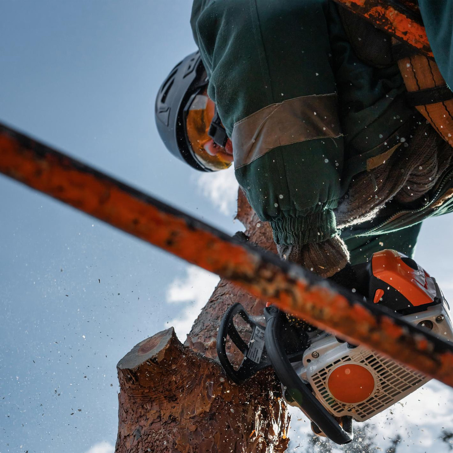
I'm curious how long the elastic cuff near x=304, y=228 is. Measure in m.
0.090 m.
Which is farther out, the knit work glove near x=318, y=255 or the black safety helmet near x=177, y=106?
The black safety helmet.
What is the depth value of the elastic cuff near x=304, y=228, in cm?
94.5 cm.
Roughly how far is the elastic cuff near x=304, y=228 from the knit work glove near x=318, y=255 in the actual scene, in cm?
4.6 cm.
